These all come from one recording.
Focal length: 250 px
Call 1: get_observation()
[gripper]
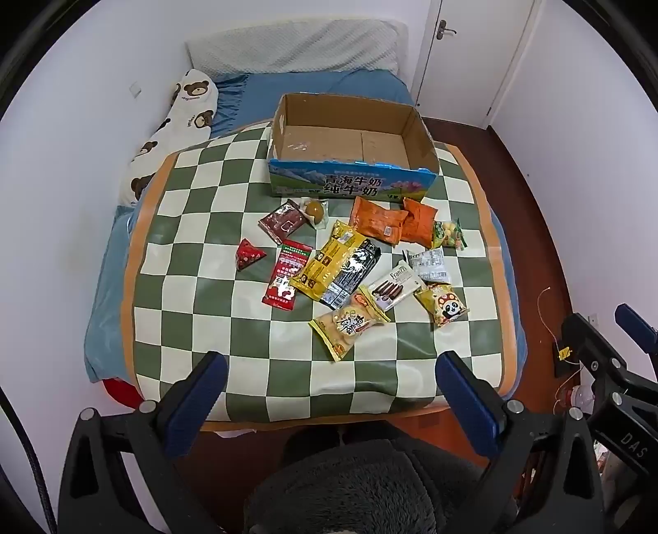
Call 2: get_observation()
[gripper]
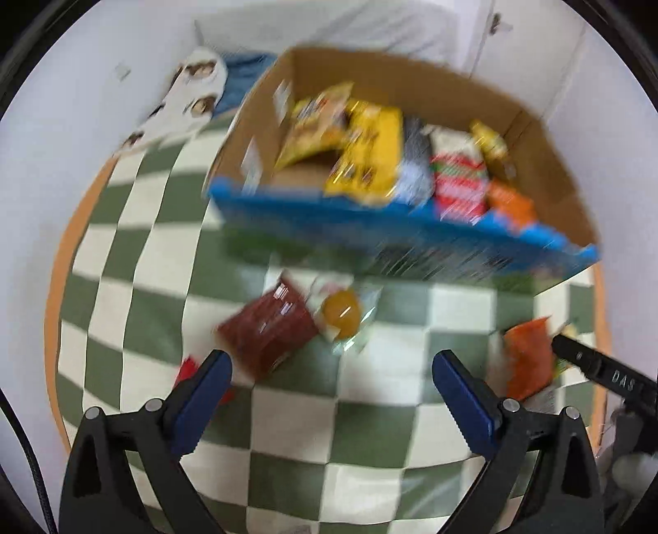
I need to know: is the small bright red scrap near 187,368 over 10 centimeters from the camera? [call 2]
Yes.
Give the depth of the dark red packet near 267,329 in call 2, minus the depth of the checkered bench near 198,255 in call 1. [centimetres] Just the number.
-14.7
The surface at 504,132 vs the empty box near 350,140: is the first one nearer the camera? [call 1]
No.
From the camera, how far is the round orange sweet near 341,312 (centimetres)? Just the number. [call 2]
20.6
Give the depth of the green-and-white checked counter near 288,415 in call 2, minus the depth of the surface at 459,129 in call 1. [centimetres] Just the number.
-147.7
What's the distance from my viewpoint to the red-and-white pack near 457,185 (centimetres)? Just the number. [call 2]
22.2
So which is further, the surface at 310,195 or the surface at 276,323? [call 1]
surface at 310,195
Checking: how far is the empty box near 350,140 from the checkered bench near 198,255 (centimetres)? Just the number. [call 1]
33.8
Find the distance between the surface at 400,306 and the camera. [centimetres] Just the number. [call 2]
22.5
